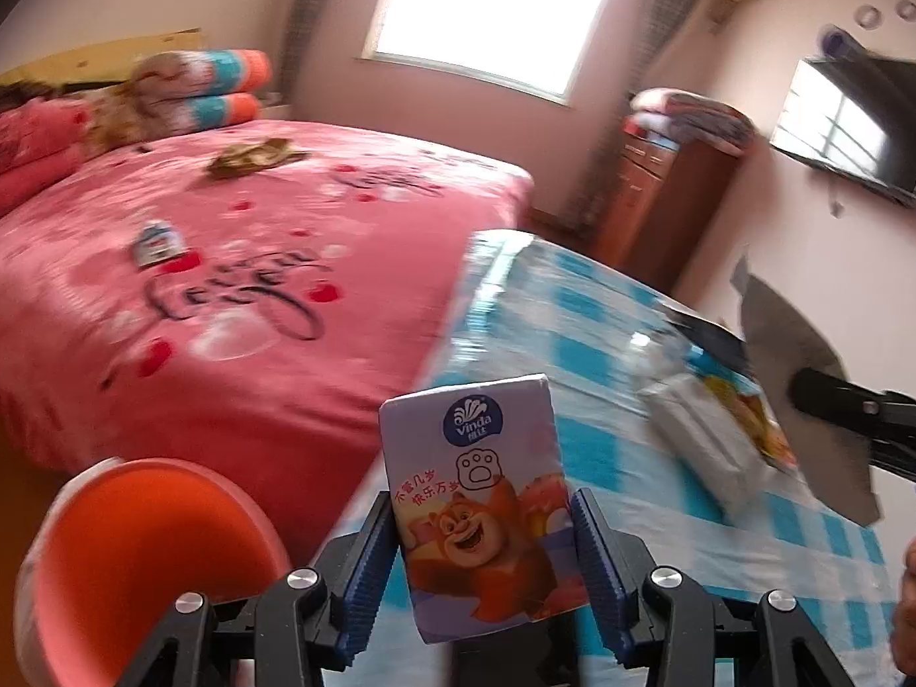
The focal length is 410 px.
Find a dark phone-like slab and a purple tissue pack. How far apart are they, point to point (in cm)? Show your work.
Dark phone-like slab: at (518, 681), depth ≈ 14.5 cm
Purple tissue pack: at (478, 496), depth ≈ 10.7 cm
Difference across the image ≈ 9.8 cm
Depth difference = 14.5 − 10.7 = 3.8 cm
Distance = √(difference across the image² + depth difference²) = √(9.8² + 3.8²) = 10.5 cm
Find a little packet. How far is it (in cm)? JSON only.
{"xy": [155, 244], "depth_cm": 47.0}
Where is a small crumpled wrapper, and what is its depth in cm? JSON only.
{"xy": [250, 155], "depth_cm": 81.2}
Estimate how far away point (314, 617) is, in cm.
6.5
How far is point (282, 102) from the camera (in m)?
2.050
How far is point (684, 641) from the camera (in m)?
0.054
